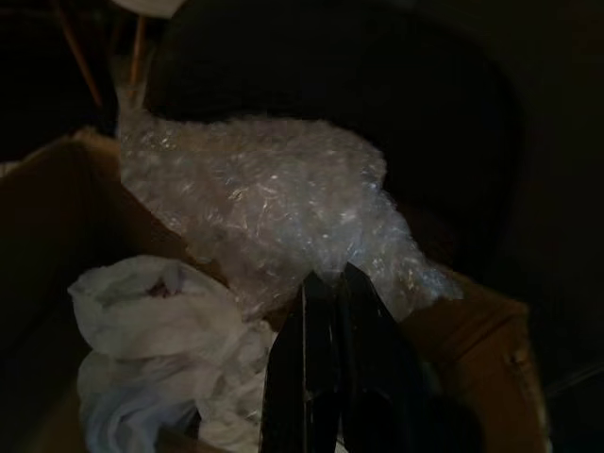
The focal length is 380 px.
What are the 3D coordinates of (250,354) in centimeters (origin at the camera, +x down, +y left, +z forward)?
(10.8, 4.3, 31.6)

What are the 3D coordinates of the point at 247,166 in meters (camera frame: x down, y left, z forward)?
(-0.018, 0.018, 0.123)

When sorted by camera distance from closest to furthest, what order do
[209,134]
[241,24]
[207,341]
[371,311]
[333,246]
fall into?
[371,311] < [333,246] < [209,134] < [207,341] < [241,24]

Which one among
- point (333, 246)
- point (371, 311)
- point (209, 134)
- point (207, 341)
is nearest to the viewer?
point (371, 311)

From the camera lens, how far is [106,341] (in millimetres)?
353

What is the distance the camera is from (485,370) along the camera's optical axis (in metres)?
0.34

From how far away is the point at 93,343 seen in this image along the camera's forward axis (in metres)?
0.35

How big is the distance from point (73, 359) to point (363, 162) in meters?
0.39

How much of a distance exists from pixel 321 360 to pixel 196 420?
1.006 ft

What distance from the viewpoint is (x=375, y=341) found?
7.3 centimetres

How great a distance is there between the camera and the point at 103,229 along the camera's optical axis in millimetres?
434

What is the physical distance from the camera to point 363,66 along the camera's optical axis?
404mm

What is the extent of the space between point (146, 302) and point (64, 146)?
16.7 centimetres

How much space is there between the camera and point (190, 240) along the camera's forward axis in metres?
0.12

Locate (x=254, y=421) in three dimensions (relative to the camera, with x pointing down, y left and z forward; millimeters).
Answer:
(153, 37, 295)

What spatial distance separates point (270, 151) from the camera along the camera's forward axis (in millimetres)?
131

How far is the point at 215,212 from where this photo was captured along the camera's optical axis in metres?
0.12

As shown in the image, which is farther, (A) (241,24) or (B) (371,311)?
(A) (241,24)

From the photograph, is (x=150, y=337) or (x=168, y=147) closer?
(x=168, y=147)

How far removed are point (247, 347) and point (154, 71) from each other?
0.31 m

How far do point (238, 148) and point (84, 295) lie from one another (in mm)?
316

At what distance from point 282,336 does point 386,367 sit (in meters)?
0.02

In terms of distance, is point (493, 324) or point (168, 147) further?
point (493, 324)
